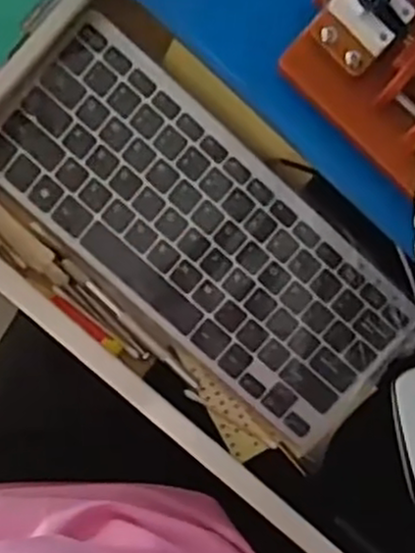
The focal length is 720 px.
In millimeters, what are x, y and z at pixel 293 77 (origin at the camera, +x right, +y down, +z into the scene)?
(47, -104, 406)

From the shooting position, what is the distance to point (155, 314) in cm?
46.6

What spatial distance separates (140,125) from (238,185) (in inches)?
2.77

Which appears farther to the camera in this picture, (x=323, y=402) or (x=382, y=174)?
(x=323, y=402)

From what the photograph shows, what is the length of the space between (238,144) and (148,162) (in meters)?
0.057

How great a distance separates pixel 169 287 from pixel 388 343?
145 millimetres

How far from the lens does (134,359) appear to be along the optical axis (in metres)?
0.465

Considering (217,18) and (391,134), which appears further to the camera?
(217,18)

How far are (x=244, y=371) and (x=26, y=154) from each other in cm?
19.2

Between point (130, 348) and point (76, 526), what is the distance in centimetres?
11.7

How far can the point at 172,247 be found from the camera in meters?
0.465

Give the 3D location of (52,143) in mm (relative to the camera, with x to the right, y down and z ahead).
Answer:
(-96, -80, 468)

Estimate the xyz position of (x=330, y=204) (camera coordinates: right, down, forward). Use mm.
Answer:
(79, -45, 474)

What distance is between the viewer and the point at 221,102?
0.470m

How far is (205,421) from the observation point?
46.6 cm

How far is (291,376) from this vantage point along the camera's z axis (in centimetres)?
46.4

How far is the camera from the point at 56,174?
18.40 inches

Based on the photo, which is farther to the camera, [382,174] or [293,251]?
[293,251]

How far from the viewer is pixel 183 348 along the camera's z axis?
1.525 ft

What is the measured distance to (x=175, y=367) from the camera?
18.30 inches

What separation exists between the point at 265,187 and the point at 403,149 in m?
0.097
